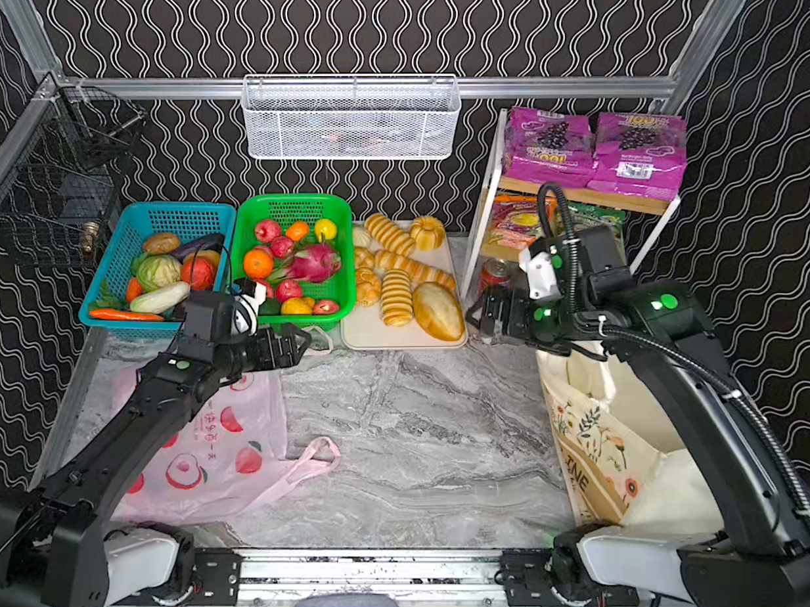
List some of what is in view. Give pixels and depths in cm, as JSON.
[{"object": "red apple", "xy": [268, 231], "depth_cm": 117.4}, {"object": "green cabbage", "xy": [152, 273], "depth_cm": 104.4}, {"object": "white radish", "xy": [172, 295], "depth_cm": 102.7}, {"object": "metal base rail", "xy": [515, 577], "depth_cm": 75.4}, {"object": "orange carrot", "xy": [99, 314], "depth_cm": 96.2}, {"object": "white steamed bun", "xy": [362, 234], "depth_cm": 117.9}]
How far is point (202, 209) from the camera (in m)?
1.156
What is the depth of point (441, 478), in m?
0.863
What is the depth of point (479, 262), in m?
1.024
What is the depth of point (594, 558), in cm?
62.9
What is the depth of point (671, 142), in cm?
80.1
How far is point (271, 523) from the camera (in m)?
0.817
